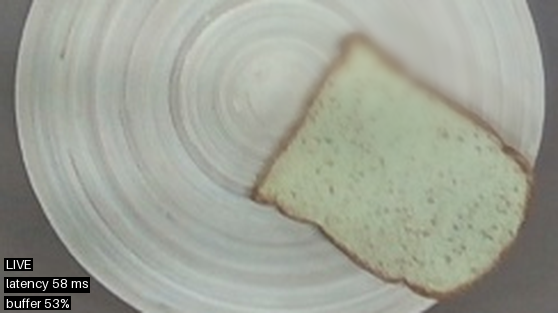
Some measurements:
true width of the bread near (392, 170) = 141 millimetres
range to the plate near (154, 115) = 528 millimetres
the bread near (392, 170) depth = 510 millimetres
